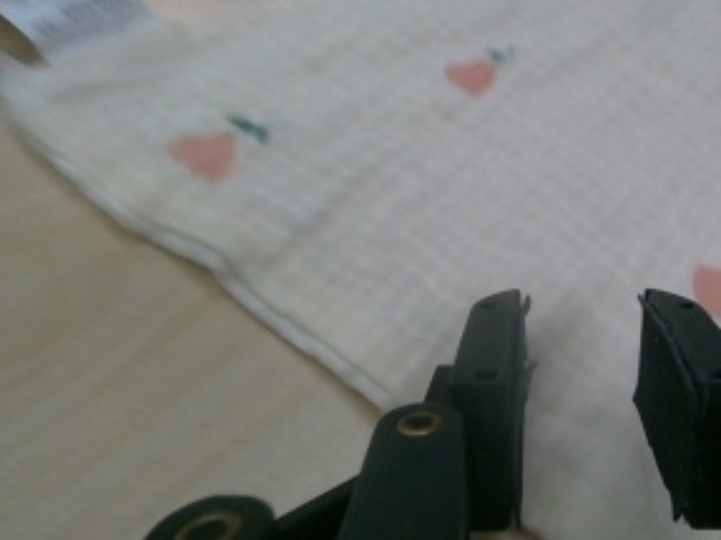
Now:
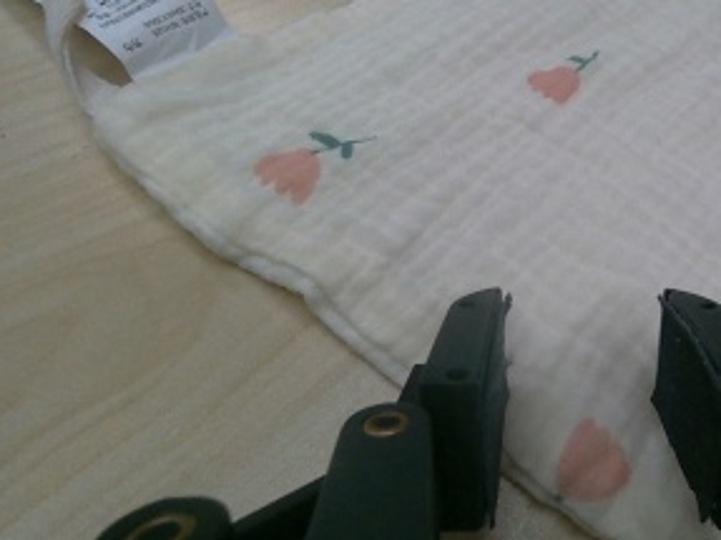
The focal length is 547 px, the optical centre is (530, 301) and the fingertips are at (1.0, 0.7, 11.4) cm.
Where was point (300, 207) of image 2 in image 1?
[213, 187]
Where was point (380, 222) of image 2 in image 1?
[292, 202]
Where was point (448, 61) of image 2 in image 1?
[367, 52]
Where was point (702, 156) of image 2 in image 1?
[607, 147]
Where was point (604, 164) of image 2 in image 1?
[513, 152]
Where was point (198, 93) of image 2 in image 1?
[115, 77]
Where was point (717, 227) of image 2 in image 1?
[614, 211]
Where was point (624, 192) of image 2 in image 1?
[529, 178]
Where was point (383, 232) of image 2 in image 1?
[293, 211]
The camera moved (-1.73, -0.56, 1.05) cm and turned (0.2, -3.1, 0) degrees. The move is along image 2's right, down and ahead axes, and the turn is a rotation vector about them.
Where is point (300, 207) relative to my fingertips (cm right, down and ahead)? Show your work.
Same point in image 1: (213, 187)
Lens distortion: small
Without the rotation = (213, 187) rotated by (-0.2, 3.1, 0) degrees = (252, 192)
Shift in x = 252 - 300 = -48 px
Pixels from centre = 252 - 530 = -278 px
Depth = (focal length * move right - pixels from centre * move ahead) / shift = (547 * (-1.73) - (-278) * 1.05) / (-48) = (-946.31 - (-291.9)) / (-48) = -654.41 / (-48) = 13.6 cm
Right of the camera = (x - centre x) * depth / focal length = (300 - 530) * 13.6 / 547 = -5.7 cm
Down from the camera = (y - centre y) * depth / focal length = (207 - 301) * 13.6 / 547 = -2.3 cm
From the fingertips = (right, down, depth) - fingertips = (-5.7, -2.3, 13.6) - (1.0, 0.7, 11.4) = (-6.7, -3.0, 2.2) cm
If I closed now, would that point be between the fingertips? no
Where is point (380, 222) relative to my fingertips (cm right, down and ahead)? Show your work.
Same point in image 1: (292, 202)
Lens distortion: small
Without the rotation = (292, 202) rotated by (-0.2, 3.1, 0) degrees = (327, 206)
Shift in x = 327 - 380 = -53 px
Pixels from centre = 327 - 530 = -203 px
Depth = (focal length * move right - pixels from centre * move ahead) / shift = (547 * (-1.73) - (-203) * 1.05) / (-53) = (-946.31 - (-213.15)) / (-53) = -733.16 / (-53) = 13.8 cm
Right of the camera = (x - centre x) * depth / focal length = (380 - 530) * 13.8 / 547 = -3.8 cm
Down from the camera = (y - centre y) * depth / focal length = (222 - 301) * 13.8 / 547 = -2.0 cm
From the fingertips = (right, down, depth) - fingertips = (-3.8, -2.0, 13.8) - (1.0, 0.7, 11.4) = (-4.8, -2.7, 2.4) cm
If I closed now, would that point be between the fingertips? no
